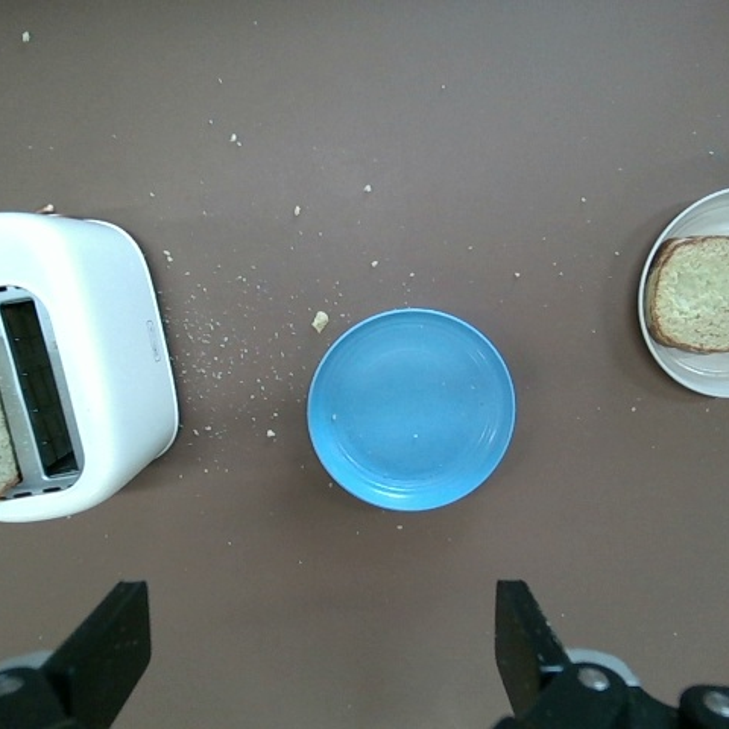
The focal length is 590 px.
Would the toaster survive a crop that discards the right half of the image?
yes
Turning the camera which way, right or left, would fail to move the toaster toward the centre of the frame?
right
